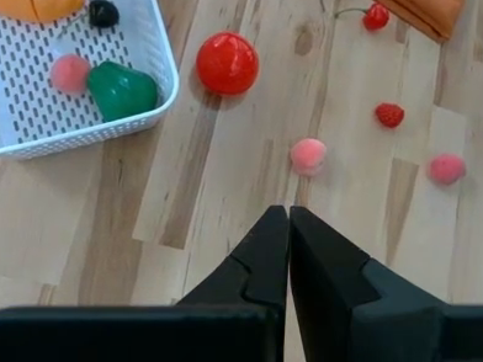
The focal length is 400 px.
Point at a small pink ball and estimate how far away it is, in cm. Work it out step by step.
Location: (70, 72)
Opposite edges: (65, 93), (74, 54)
Apparent size = sqrt((74 - 65)^2 + (93 - 54)^2) = 40 px
Physical size: about 3.1 cm
Depth = focal length * physical size / apparent size = 400 * 3.1 / 40 = 31.0 cm
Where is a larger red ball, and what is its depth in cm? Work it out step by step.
Location: (228, 65)
Opposite edges: (196, 63), (258, 63)
Apparent size = 258 - 196 = 62 px
Physical size: about 5.3 cm
Depth = focal length * physical size / apparent size = 400 * 5.3 / 62 = 34.2 cm
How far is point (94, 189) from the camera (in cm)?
33.0
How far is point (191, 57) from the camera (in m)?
0.369
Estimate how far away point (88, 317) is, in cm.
3.4
